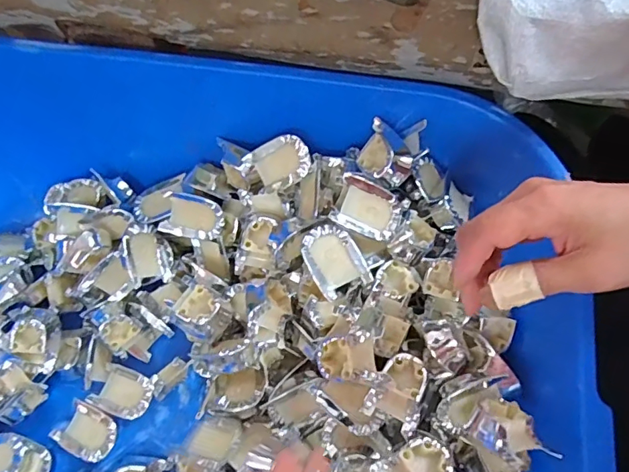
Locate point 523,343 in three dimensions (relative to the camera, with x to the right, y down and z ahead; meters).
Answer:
(0.153, 0.079, 0.356)

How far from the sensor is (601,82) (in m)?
0.33

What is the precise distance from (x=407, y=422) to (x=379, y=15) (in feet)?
0.91

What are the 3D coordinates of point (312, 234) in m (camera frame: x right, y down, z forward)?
(-0.001, -0.001, 0.360)

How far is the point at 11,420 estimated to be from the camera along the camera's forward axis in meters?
0.43

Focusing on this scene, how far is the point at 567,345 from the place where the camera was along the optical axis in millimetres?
331

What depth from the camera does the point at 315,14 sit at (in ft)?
1.13

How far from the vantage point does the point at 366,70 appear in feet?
1.28

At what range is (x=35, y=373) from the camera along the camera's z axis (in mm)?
435

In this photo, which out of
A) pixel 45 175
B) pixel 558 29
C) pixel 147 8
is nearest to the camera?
pixel 558 29

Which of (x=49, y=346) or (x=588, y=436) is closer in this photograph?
(x=588, y=436)

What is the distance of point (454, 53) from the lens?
358 mm

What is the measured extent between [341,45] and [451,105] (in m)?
0.10

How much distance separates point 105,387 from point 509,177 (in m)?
0.40

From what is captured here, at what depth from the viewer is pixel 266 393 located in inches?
14.92

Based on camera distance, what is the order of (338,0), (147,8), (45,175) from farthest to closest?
1. (45,175)
2. (147,8)
3. (338,0)

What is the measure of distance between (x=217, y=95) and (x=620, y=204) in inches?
11.85

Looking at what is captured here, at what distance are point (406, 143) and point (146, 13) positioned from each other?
0.22 m

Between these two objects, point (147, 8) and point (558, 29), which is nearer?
point (558, 29)

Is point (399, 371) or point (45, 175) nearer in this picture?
point (399, 371)

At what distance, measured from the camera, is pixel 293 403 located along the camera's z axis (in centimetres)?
36.7

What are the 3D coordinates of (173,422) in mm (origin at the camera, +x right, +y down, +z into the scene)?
(-131, 174, 451)

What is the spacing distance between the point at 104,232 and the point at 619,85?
0.43m
